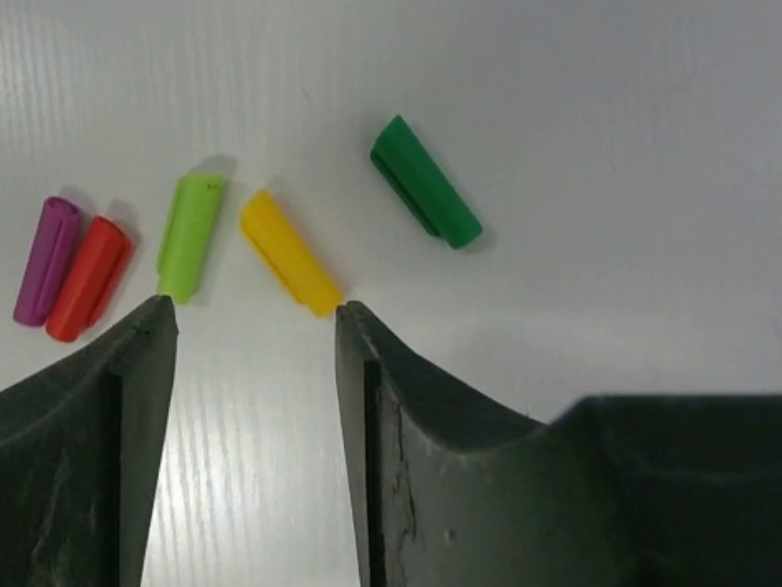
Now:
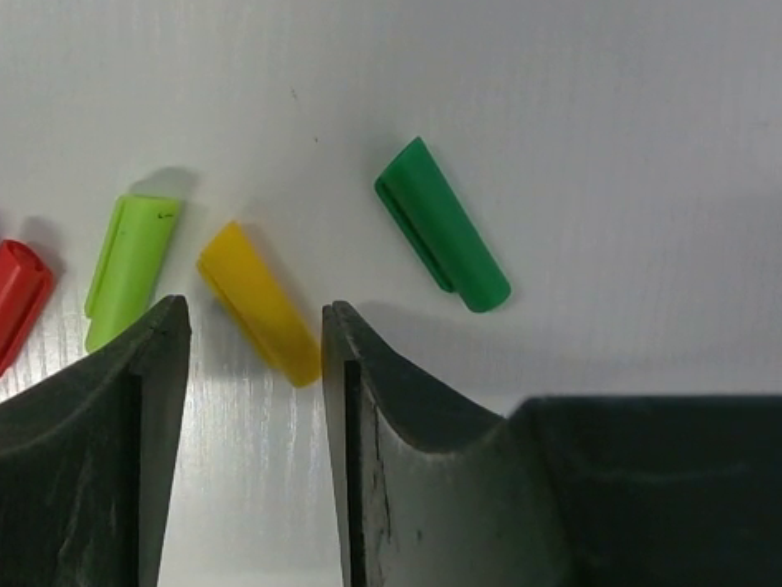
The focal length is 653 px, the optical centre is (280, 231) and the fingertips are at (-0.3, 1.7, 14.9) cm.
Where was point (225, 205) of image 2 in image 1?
[258, 180]
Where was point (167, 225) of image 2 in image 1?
[214, 198]
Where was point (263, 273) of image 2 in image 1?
[289, 231]
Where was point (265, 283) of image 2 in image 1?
[290, 238]
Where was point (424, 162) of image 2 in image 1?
[405, 134]
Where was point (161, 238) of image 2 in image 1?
[210, 206]
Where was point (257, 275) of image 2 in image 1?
[284, 232]
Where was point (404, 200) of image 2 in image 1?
[393, 166]
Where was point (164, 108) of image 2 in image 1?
[209, 112]
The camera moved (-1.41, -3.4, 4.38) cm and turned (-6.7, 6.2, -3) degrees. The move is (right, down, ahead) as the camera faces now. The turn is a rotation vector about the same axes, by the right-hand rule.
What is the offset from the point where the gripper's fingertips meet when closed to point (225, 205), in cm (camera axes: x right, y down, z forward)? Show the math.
Match in image 1: (258, 180)
Lens distortion: small
Corrected for the turn = (258, 180) rotated by (6.7, -6.2, 3) degrees = (191, 98)
Parallax in y = 98 - 205 = -107 px
Pixels from centre = 98 - 231 = -133 px
Depth = (focal length · move down - pixels from centre · move ahead) / parallax = (653 · (-3.4) - (-133) · 4.38) / (-107) = (-2220.2 - (-582.54)) / (-107) = -1637.66 / (-107) = 15.3 cm
Right of the camera = (x - centre x) · depth / focal length = (225 - 280) · 15.3 / 653 = -1.3 cm
Down from the camera = (y - centre y) · depth / focal length = (205 - 231) · 15.3 / 653 = -0.6 cm
Offset = (right, down, depth) - fingertips = (-1.3, -0.6, 15.3) - (-0.3, 1.7, 14.9) = (-1.0, -2.3, 0.4) cm
Between the fingers? no
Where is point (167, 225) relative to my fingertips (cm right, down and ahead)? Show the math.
Match in image 1: (214, 198)
Lens distortion: small
Corrected for the turn = (214, 198) rotated by (6.7, -6.2, 3) degrees = (144, 114)
Parallax in y = 114 - 225 = -111 px
Pixels from centre = 114 - 231 = -117 px
Depth = (focal length · move down - pixels from centre · move ahead) / parallax = (653 · (-3.4) - (-117) · 4.38) / (-111) = (-2220.2 - (-512.46)) / (-111) = -1707.74 / (-111) = 15.4 cm
Right of the camera = (x - centre x) · depth / focal length = (167 - 280) · 15.4 / 653 = -2.7 cm
Down from the camera = (y - centre y) · depth / focal length = (225 - 231) · 15.4 / 653 = -0.1 cm
Offset = (right, down, depth) - fingertips = (-2.7, -0.1, 15.4) - (-0.3, 1.7, 14.9) = (-2.4, -1.8, 0.5) cm
Between the fingers? no
